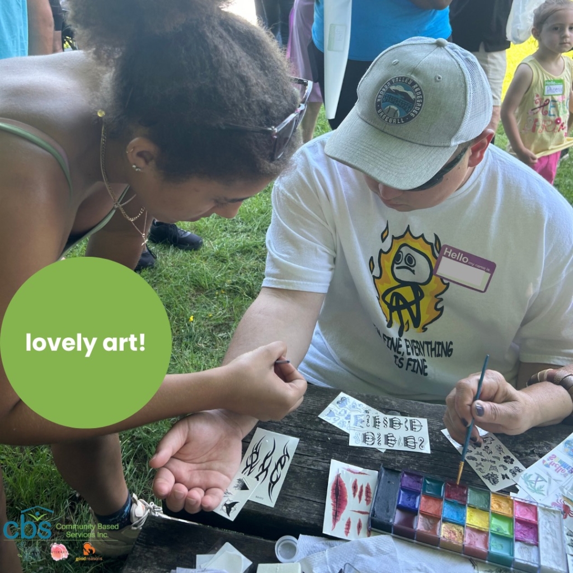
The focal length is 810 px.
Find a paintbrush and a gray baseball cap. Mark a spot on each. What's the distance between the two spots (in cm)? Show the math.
Paintbrush: at (471, 424), depth ≈ 99.5 cm
Gray baseball cap: at (413, 113), depth ≈ 108.5 cm
Gap in the image plane ≈ 40.7 cm
Depth gap = 108.5 - 99.5 = 9.0 cm
Distance = √(gap in the image plane² + depth gap²) = √(40.7² + 9.0²) = 41.7 cm
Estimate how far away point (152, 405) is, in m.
0.974
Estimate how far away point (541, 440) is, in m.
1.052
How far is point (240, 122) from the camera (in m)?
0.959
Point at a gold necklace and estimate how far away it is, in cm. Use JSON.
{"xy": [109, 188], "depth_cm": 109.3}
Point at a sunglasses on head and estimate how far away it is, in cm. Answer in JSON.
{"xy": [282, 126], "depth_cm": 100.3}
